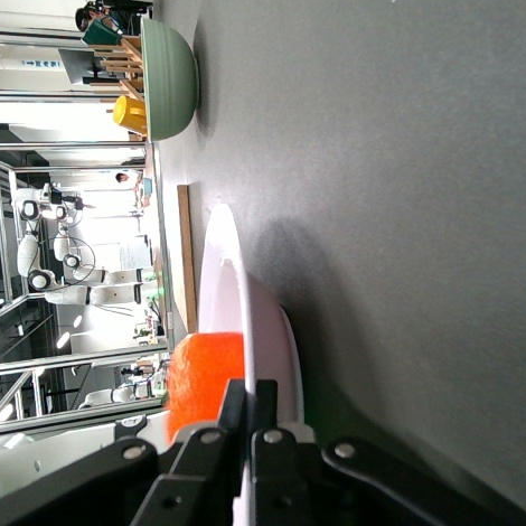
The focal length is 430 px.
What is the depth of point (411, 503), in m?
0.09
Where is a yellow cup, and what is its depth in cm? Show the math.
Location: (130, 116)
Edges: (127, 128), (136, 101)
Span in pixels = sqrt((136 - 127)^2 + (128 - 101)^2) = 28 px
Physical span: about 6.0 cm
Distance = focal length * physical span / span in pixels = 430 * 6.0 / 28 = 92.1 cm
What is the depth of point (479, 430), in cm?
10.3
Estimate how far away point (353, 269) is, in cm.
15.8
